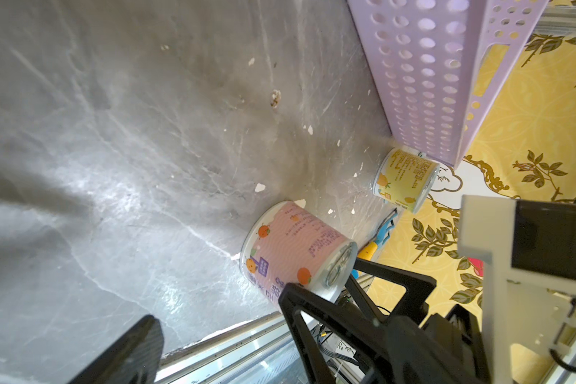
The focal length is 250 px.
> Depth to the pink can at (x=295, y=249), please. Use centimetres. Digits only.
17
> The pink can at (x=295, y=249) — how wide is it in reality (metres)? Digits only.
0.09
